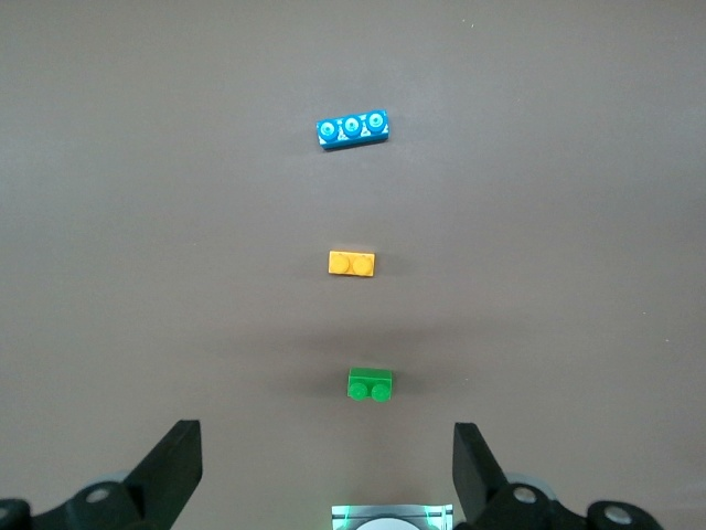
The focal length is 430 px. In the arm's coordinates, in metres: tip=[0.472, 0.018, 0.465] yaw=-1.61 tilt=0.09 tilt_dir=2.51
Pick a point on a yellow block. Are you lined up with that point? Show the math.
Yellow block: at (354, 264)
Where the gripper would land: (365, 262)
Gap right in the image ≈ -0.015 m
Gap up in the image ≈ -0.002 m
Image right, in the arm's axes = (cos(yaw), sin(yaw)) = (cos(-1.61), sin(-1.61)) = (-0.039, -0.999)
Image up, in the arm's axes = (-sin(yaw), cos(yaw)) = (0.999, -0.039)
Move = gap right × image right + gap up × image up = -0.015 × (-0.039, -0.999) + (-0.002) × (0.999, -0.039) = (-0.001, 0.015) m
New position = tip + move = (0.472, 0.018) + (-0.001, 0.015) = (0.471, 0.033) m
Distance to move = √((-0.001)² + 0.015²) = 0.015 m
Lined up (within 0.02 m)? 0.015 < 0.02, so yes
